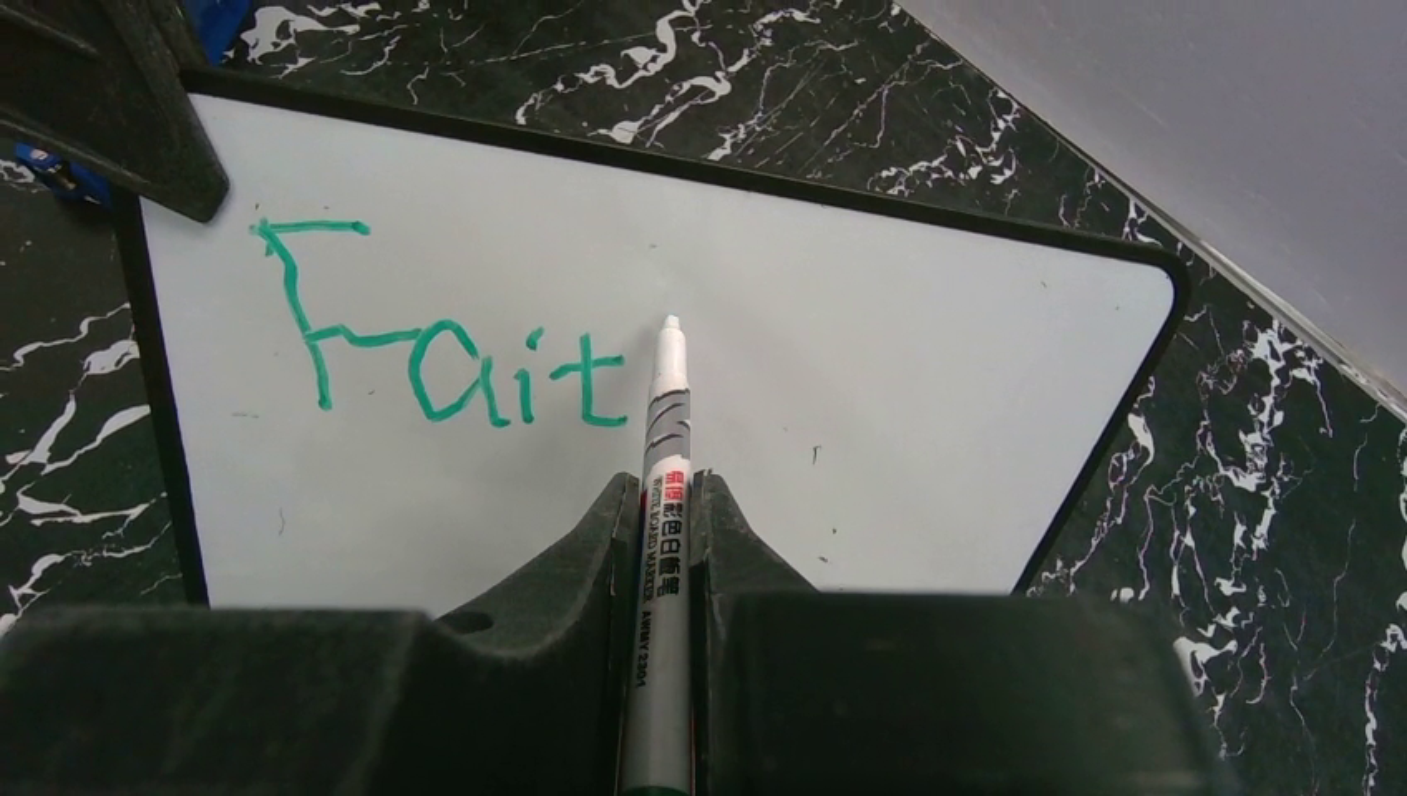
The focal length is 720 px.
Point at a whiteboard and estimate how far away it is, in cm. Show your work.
Position in the image: (921, 352)
Endpoints: (164, 347), (1129, 389)
Size in the image = √((1129 - 164)² + (389 - 347)²) = 966 px
Physical size ≈ 28.9 cm
Depth = focal length · physical size / size in the image = 720 · 28.9 / 966 = 21.5 cm
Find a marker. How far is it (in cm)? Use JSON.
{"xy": [657, 762], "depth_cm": 9.0}
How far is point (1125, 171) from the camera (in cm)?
53.4
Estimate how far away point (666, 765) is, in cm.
8.9
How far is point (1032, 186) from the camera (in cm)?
50.0
